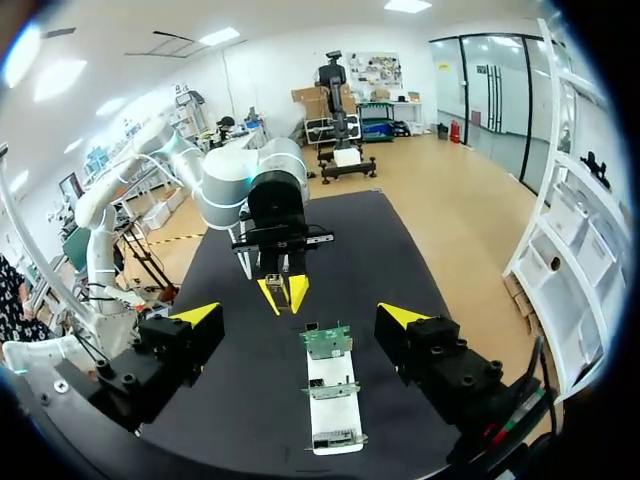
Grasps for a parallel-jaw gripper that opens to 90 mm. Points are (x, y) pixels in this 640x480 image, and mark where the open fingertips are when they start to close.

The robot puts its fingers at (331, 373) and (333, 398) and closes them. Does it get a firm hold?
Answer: Yes

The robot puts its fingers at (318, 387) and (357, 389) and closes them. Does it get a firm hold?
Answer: No

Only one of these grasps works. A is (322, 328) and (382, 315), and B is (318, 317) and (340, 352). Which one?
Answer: B

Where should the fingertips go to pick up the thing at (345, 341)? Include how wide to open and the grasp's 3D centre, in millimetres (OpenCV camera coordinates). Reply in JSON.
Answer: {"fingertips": [[294, 338], [357, 334]], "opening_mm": 85, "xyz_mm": [27, 141, 259]}

